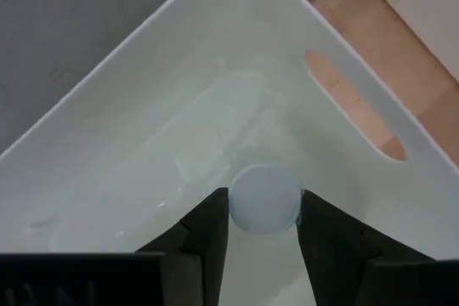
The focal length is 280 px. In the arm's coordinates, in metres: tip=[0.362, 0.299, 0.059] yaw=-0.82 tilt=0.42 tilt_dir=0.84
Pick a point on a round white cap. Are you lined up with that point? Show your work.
Round white cap: at (263, 197)
Going straight down, the gripper lands at: (265, 203)
Gap right in the picture ≈ -0.001 m
Gap up in the picture ≈ 0.004 m
Picture right, in the arm's axes = (cos(yaw), sin(yaw)) = (cos(-0.82), sin(-0.82)) = (0.682, -0.731)
Picture up, in the arm's axes = (-sin(yaw), cos(yaw)) = (0.731, 0.682)
Move = gap right × picture right + gap up × picture up = -0.001 × (0.682, -0.731) + 0.004 × (0.731, 0.682) = (0.002, 0.003) m
Target = tip + move = (0.362, 0.299) + (0.002, 0.003) = (0.364, 0.302) m
Length of the move = √(0.002² + 0.003²) = 0.004 m
Lined up (within 0.02 m)? 0.004 < 0.02, so yes
